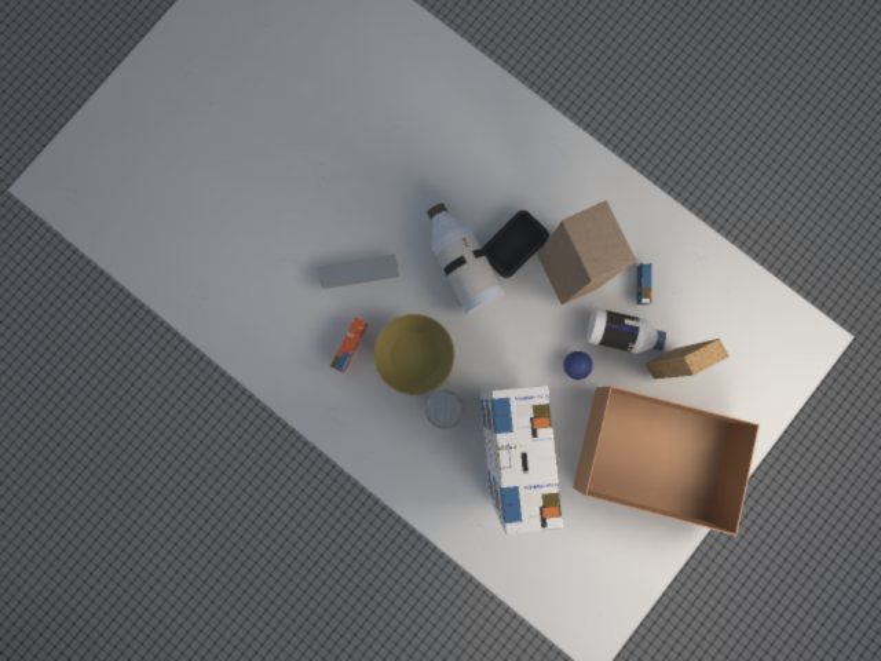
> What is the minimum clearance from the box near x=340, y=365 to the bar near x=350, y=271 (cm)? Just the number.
6
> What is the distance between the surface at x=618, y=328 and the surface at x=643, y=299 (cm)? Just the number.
7
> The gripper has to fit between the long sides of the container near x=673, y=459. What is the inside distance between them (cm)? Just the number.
15
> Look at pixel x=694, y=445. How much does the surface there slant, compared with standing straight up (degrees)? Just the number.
90
